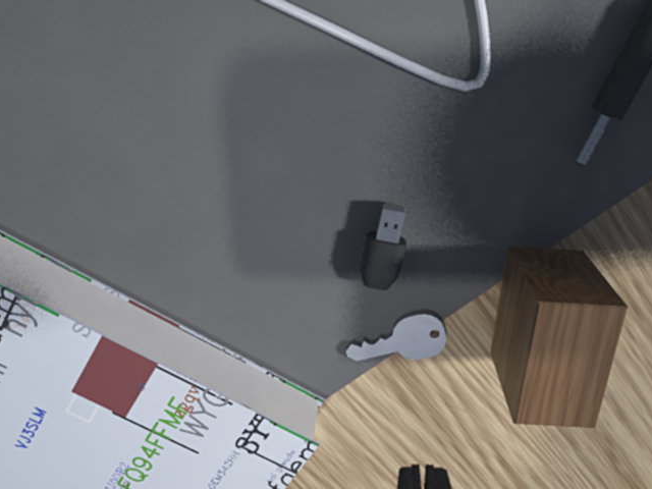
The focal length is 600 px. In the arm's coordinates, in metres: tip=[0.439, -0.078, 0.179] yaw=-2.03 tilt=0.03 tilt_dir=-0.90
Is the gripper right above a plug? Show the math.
Plug: at (384, 250)
Going straight down, the gripper lands at: (399, 269)
Offset right in the image ≈ -0.005 m
Offset up in the image ≈ 0.009 m
Image right, in the arm's axes = (cos(yaw), sin(yaw)) = (cos(-2.03), sin(-2.03)) = (-0.443, -0.896)
Image up, in the arm's axes = (-sin(yaw), cos(yaw)) = (0.896, -0.443)
Move = offset right * image right + offset up * image up = -0.005 * (-0.443, -0.896) + 0.009 * (0.896, -0.443) = (0.010, 0.000) m
Goal = tip + move = (0.439, -0.078) + (0.010, 0.000) = (0.449, -0.078) m
Length of the move = sqrt(0.010^2 + 0.000^2) = 0.010 m
Lined up (within 0.02 m)? 0.010 < 0.02, so yes
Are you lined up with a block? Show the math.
Block: at (555, 336)
Going straight down, the gripper lands at: (399, 269)
Offset right in the image ≈ 0.047 m
Offset up in the image ≈ -0.007 m
Image right, in the arm's axes = (cos(yaw), sin(yaw)) = (cos(-2.03), sin(-2.03)) = (-0.443, -0.896)
Image up, in the arm's axes = (-sin(yaw), cos(yaw)) = (0.896, -0.443)
Move = offset right * image right + offset up * image up = 0.047 * (-0.443, -0.896) + (-0.007) * (0.896, -0.443) = (-0.027, -0.039) m
Goal = tip + move = (0.439, -0.078) + (-0.027, -0.039) = (0.412, -0.117) m
Length of the move = sqrt((-0.027)^2 + (-0.039)^2) = 0.047 m
Lined up (within 0.02 m)? 0.047 >= 0.02, so no
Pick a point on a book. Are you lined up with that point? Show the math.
Book: at (89, 382)
Going straight down, the gripper lands at: (399, 269)
Offset right in the image ≈ -0.111 m
Offset up in the image ≈ -0.037 m
Image right, in the arm's axes = (cos(yaw), sin(yaw)) = (cos(-2.03), sin(-2.03)) = (-0.443, -0.896)
Image up, in the arm's axes = (-sin(yaw), cos(yaw)) = (0.896, -0.443)
Move = offset right * image right + offset up * image up = -0.111 * (-0.443, -0.896) + (-0.037) * (0.896, -0.443) = (0.016, 0.116) m
Goal = tip + move = (0.439, -0.078) + (0.016, 0.116) = (0.455, 0.038) m
Length of the move = sqrt(0.016^2 + 0.116^2) = 0.117 m
Lined up (within 0.02 m)? 0.117 >= 0.02, so no
